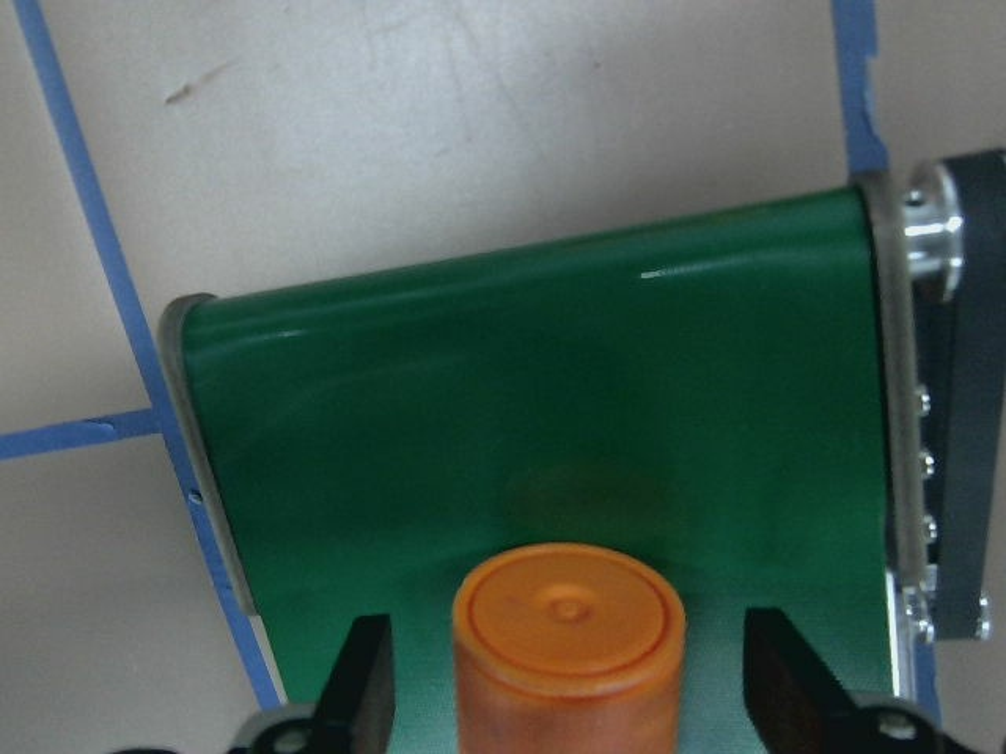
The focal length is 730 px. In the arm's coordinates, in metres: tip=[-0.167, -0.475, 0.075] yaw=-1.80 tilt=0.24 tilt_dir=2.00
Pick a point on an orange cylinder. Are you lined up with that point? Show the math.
Orange cylinder: pixel (568, 629)
Spot straight below the gripper: (563, 641)
Offset right in the image ~ 0.003 m
Offset up in the image ~ 0.013 m
Image right, in the arm's axes = (cos(yaw), sin(yaw)) = (cos(-1.80), sin(-1.80)) = (-0.227, -0.974)
Image up, in the arm's axes = (-sin(yaw), cos(yaw)) = (0.974, -0.227)
Move = offset right * image right + offset up * image up = 0.003 * (-0.227, -0.974) + 0.013 * (0.974, -0.227) = (0.012, -0.006) m
Target = tip + move = (-0.167, -0.475) + (0.012, -0.006) = (-0.155, -0.481) m
Length of the move = sqrt(0.012**2 + (-0.006)**2) = 0.013 m
Lined up (within 0.02 m)? 0.013 < 0.02, so yes
